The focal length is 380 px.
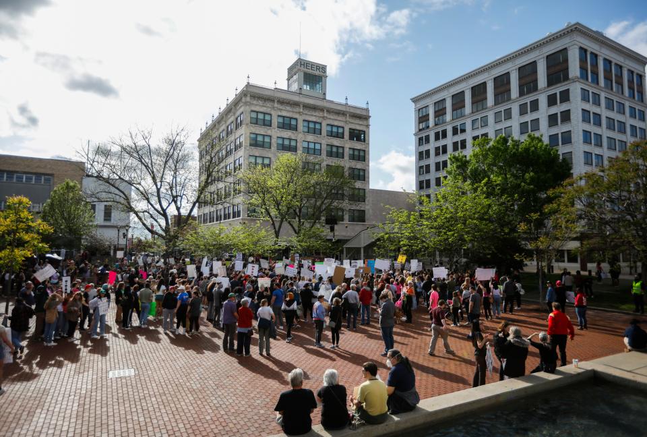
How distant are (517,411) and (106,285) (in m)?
15.6

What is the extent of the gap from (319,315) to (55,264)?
102 ft

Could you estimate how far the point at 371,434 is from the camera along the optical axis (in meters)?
6.55

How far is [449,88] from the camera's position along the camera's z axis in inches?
2808

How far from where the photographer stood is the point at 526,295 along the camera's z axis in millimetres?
28688

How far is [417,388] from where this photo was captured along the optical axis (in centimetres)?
926

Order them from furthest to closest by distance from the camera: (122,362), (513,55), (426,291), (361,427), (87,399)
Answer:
(513,55)
(426,291)
(122,362)
(87,399)
(361,427)

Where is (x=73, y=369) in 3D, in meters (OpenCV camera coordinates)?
(-6.62, 4.00, 10.20)

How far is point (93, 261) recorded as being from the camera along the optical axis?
157 feet

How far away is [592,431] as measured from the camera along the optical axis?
750cm

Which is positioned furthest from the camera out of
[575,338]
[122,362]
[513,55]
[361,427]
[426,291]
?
[513,55]

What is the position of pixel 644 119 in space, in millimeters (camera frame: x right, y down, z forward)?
(51289, -15769, 61438)

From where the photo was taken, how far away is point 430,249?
91.1 feet

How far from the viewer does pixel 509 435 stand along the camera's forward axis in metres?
7.25

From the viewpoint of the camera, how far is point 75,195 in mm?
46781

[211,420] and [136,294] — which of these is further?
[136,294]

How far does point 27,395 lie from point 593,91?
67.2 metres

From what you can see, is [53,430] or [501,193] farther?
[501,193]

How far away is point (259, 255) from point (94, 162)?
16.6 meters

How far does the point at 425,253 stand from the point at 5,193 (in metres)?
70.7

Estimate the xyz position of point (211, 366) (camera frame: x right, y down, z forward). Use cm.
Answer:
(-313, 415, 1080)

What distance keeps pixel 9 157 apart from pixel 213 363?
77.3 m
